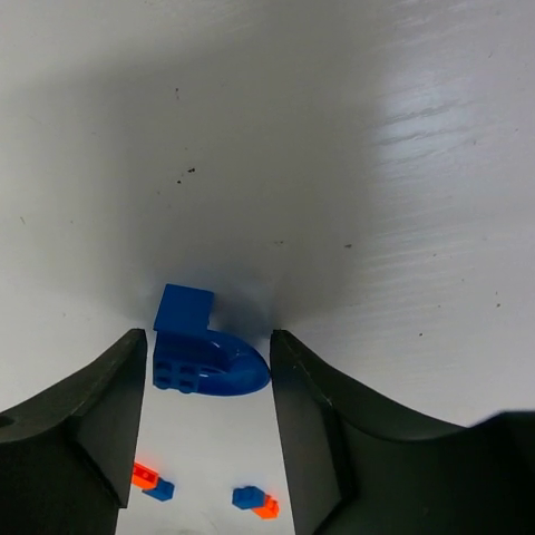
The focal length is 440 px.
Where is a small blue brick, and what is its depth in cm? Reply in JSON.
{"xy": [245, 498], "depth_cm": 24.2}
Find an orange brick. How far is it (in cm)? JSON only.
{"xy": [144, 478], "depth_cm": 24.4}
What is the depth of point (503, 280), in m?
0.124
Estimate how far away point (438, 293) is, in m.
0.130
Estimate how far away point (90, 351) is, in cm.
17.6
